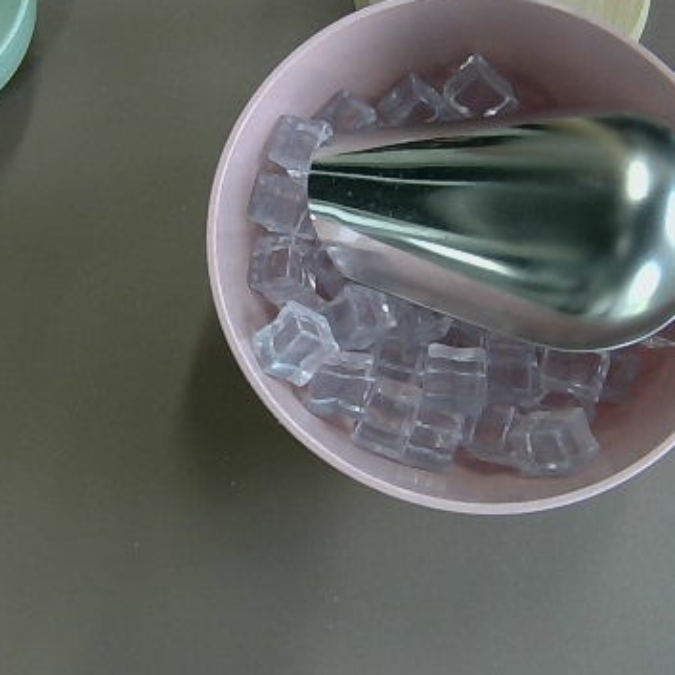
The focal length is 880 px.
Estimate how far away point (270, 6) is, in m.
0.446
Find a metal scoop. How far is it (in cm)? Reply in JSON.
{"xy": [566, 234], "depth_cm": 30.2}
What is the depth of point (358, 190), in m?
0.329
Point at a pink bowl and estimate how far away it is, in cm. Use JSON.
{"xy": [572, 64], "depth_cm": 35.9}
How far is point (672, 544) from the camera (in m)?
0.390
